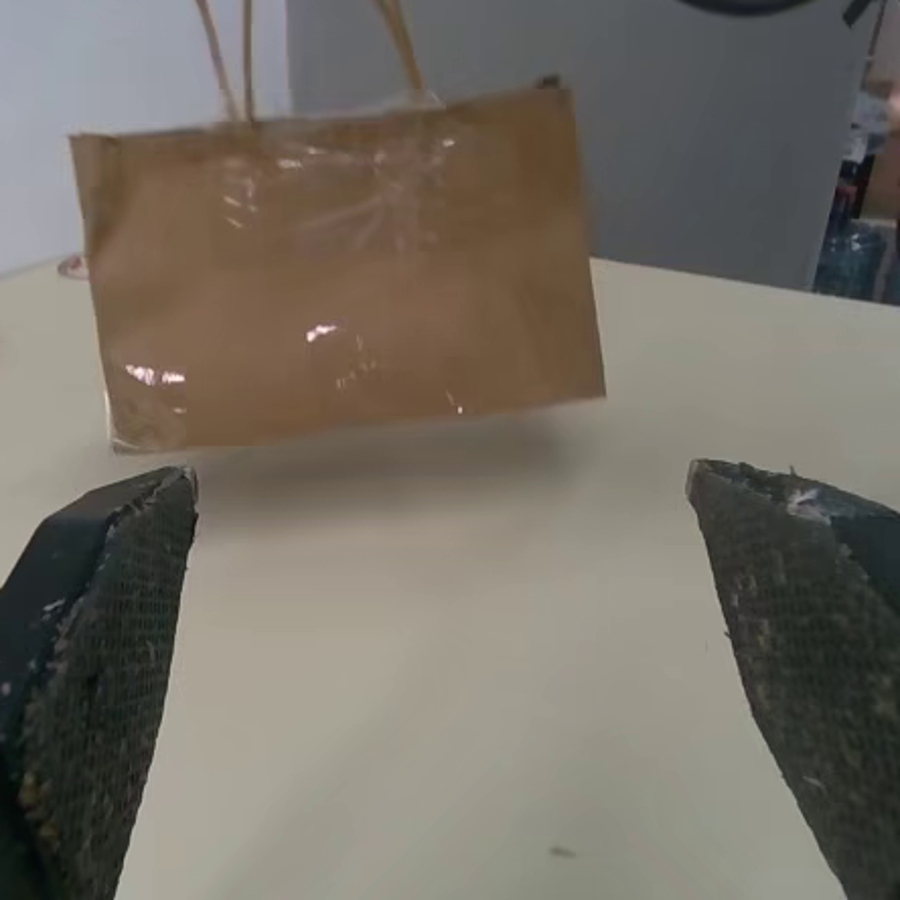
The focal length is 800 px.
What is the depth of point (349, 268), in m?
0.315
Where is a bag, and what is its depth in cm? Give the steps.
Location: (303, 276)
Edges: (84, 208), (577, 146)
Size in pixels = √((577 − 84)² + (208 − 146)²) = 497 px
Real size ≈ 19.5 cm
Depth = focal length × real size / size in pixels = 800 × 19.5 / 497 = 31.4 cm
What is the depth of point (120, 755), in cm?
7.4
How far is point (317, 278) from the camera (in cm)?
31.4
